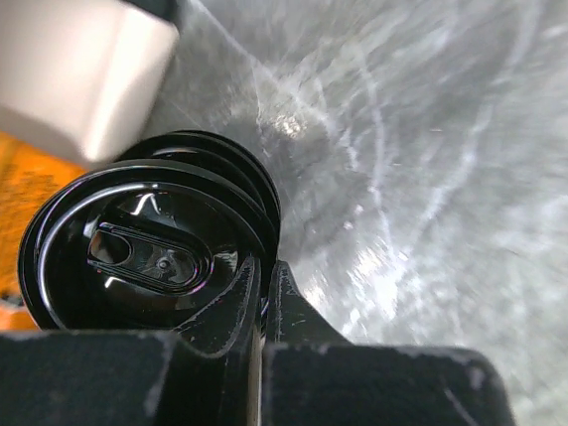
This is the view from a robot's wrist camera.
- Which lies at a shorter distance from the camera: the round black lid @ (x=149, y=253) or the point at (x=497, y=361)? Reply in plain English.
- The round black lid @ (x=149, y=253), I think.
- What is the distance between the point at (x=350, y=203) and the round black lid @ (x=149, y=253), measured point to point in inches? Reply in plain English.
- Around 4.3 inches, point to point.
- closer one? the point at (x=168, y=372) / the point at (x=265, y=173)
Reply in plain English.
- The point at (x=168, y=372), I think.
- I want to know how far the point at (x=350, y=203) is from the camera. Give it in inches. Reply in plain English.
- That's 8.3 inches.
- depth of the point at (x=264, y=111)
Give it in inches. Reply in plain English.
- Maybe 8.1 inches.
